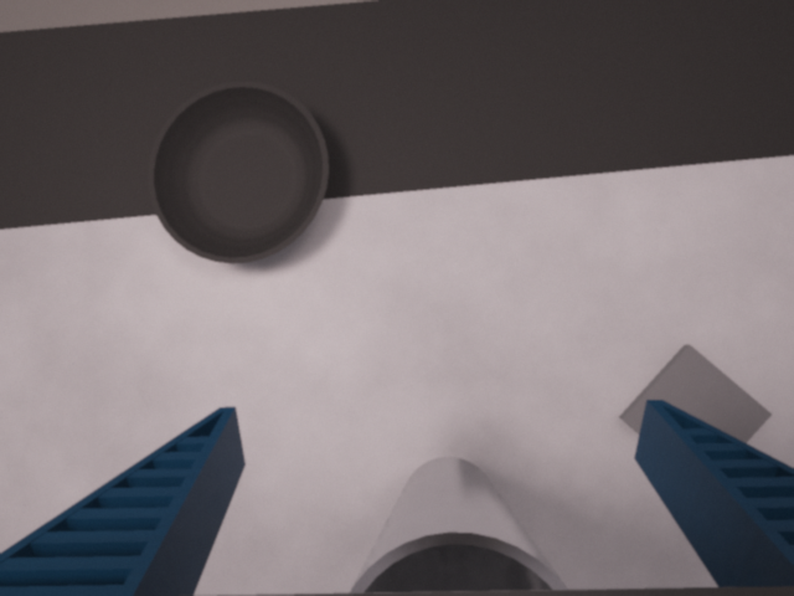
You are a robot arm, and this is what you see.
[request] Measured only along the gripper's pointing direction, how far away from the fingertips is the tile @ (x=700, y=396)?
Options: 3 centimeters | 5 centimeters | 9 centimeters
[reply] 9 centimeters
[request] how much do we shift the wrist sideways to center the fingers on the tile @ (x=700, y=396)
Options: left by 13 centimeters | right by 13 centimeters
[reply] right by 13 centimeters
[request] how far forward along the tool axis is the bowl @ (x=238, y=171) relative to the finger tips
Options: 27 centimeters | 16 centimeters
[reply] 16 centimeters
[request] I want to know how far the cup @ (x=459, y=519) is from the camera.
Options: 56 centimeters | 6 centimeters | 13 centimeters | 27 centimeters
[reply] 13 centimeters
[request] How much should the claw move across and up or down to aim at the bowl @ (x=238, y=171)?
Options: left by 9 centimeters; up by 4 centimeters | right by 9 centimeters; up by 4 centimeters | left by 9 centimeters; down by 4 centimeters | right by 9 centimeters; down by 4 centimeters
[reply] left by 9 centimeters; up by 4 centimeters
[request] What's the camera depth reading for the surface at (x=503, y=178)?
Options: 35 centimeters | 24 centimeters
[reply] 24 centimeters
